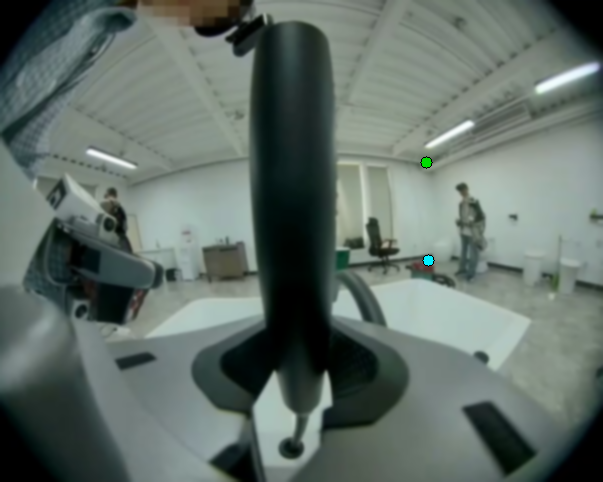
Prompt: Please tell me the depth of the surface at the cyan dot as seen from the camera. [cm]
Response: Somewhere near 356 cm.

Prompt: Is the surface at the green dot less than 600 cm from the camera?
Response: Yes

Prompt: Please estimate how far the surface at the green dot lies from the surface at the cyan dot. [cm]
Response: Around 303 cm.

